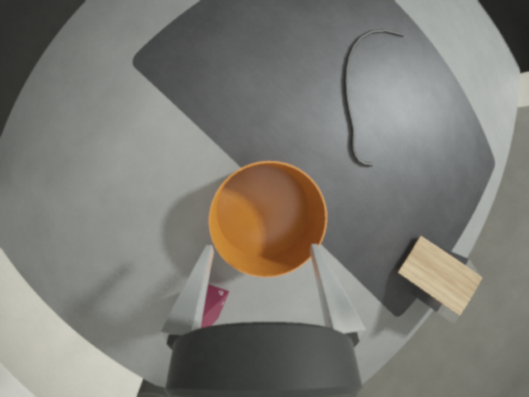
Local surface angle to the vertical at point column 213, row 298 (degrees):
0
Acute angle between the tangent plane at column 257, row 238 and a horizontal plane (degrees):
0
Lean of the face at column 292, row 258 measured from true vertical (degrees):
1
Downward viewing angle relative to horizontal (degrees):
80
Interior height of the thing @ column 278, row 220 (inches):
1.9
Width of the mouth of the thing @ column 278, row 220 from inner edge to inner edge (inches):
3.9
